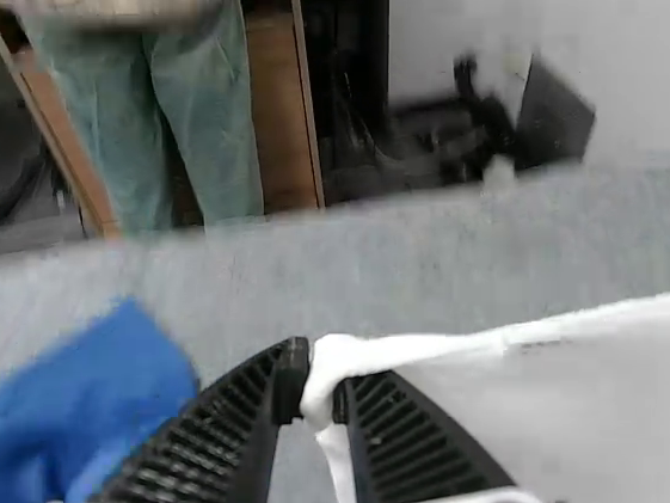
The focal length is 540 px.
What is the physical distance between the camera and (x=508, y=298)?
0.40 m

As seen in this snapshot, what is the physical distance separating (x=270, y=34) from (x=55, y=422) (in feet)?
2.72

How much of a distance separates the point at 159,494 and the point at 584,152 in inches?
45.86

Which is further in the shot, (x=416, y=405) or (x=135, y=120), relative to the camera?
(x=135, y=120)

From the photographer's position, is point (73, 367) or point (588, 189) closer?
point (73, 367)

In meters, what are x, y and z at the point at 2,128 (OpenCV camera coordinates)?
(-0.984, -0.364, 1.624)

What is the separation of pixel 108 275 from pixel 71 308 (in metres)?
0.04

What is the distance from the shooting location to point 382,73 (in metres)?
1.36

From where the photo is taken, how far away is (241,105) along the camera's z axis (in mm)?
881

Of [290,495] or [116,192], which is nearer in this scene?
[290,495]

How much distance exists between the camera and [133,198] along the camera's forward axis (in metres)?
0.96

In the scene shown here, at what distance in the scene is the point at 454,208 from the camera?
1.573 ft

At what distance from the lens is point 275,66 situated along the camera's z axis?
3.384ft

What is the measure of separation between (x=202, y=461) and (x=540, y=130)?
1.28 meters

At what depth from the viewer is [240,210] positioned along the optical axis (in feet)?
3.29

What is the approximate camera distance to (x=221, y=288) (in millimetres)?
423

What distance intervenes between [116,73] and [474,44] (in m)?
0.90

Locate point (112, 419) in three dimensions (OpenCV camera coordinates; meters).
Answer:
(-0.136, 0.103, 0.333)

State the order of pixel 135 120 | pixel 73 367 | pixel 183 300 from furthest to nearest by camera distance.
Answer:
pixel 135 120 > pixel 183 300 > pixel 73 367

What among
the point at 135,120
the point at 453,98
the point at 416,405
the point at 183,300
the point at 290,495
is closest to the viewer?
the point at 416,405

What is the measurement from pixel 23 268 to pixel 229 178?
0.52 m

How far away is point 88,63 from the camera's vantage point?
787mm

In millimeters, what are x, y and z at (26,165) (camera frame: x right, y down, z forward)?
(-846, -236, 1506)
